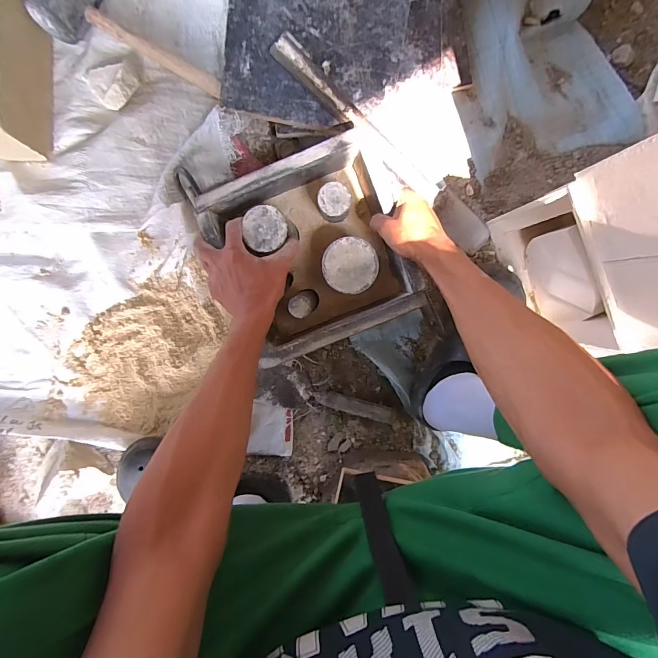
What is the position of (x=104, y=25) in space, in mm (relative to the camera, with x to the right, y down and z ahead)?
(-318, -430, 533)

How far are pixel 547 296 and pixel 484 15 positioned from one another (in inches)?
16.76

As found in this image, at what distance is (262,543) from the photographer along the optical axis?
0.350m

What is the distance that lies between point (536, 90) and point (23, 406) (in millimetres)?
946

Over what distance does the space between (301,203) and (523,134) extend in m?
0.376

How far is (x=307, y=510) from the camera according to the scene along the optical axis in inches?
15.64

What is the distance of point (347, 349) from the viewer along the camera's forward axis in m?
0.628

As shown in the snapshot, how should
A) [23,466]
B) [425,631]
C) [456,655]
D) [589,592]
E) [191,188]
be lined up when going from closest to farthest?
1. [456,655]
2. [425,631]
3. [589,592]
4. [191,188]
5. [23,466]

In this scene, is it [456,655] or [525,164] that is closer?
[456,655]

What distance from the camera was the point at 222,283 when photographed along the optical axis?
1.496 ft

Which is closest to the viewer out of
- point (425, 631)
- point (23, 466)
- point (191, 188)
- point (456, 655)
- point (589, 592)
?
point (456, 655)

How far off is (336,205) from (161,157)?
0.307m

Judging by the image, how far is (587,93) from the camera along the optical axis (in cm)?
59.5

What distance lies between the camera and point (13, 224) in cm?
57.3

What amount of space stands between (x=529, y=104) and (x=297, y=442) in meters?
0.659

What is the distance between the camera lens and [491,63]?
573mm

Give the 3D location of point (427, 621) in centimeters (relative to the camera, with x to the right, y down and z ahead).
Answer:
(6.5, 19.3, 24.8)

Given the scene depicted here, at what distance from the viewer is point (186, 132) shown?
1.915 ft

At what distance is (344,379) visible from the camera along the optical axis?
0.637m

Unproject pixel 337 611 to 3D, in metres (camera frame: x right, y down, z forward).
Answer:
(0.007, 0.243, 0.324)

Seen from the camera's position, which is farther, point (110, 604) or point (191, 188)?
point (191, 188)

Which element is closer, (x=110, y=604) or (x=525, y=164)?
(x=110, y=604)

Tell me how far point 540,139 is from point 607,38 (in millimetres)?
181
